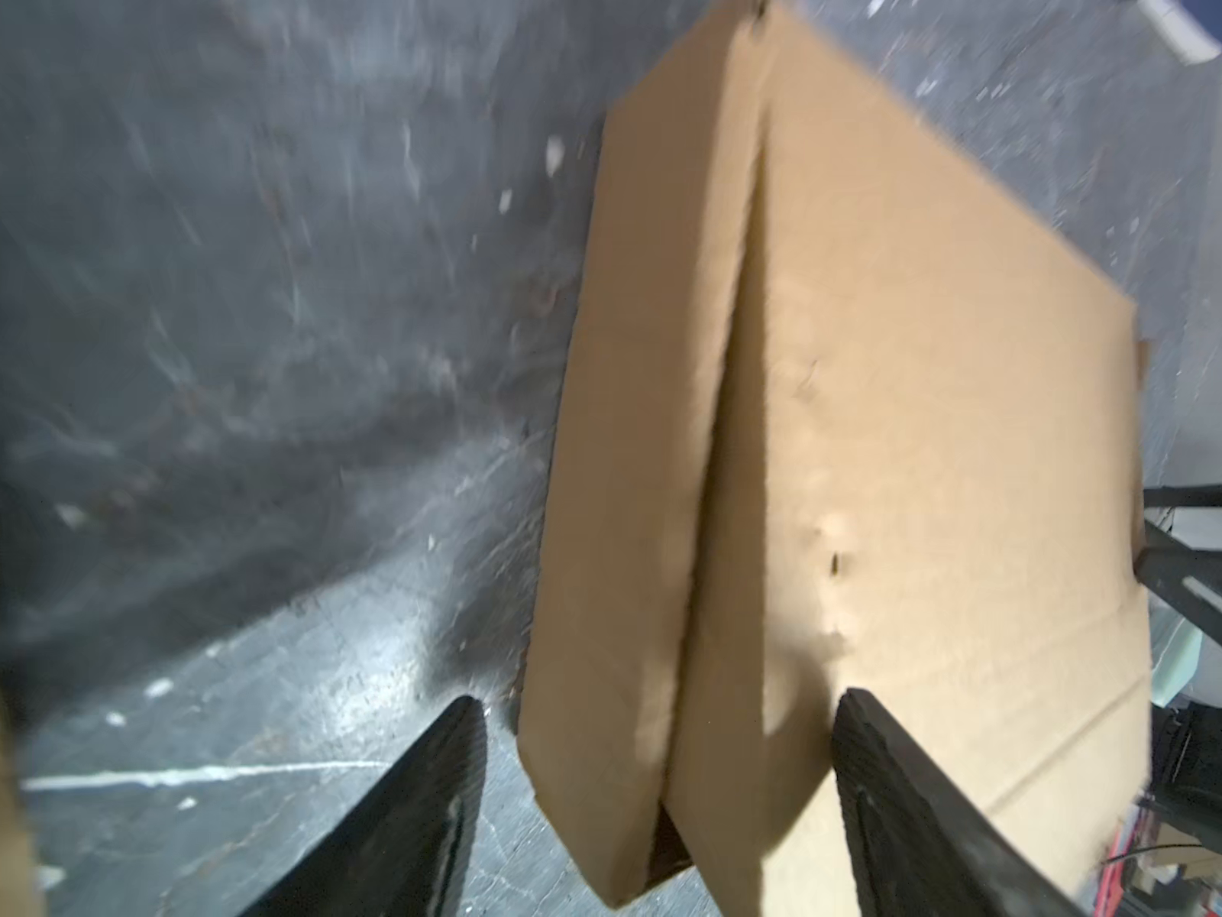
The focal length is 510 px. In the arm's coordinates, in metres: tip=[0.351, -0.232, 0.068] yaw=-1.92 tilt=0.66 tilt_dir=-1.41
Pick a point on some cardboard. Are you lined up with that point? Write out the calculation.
Cardboard: at (847, 479)
Going straight down, the gripper lands at: (638, 713)
Error right in the picture ≈ 0.042 m
Error up in the picture ≈ 0.040 m
Picture right, in the arm's axes = (cos(yaw), sin(yaw)) = (cos(-1.92), sin(-1.92)) = (-0.342, -0.940)
Picture up, in the arm's axes = (-sin(yaw), cos(yaw)) = (0.940, -0.342)
Move = error right × picture right + error up × picture up = 0.042 × (-0.342, -0.940) + 0.040 × (0.940, -0.342) = (0.023, -0.053) m
New position = tip + move = (0.351, -0.232) + (0.023, -0.053) = (0.374, -0.285) m
Length of the move = √(0.023² + (-0.053)²) = 0.058 m
Lined up (within 0.02 m)? 0.058 ≥ 0.02, so no
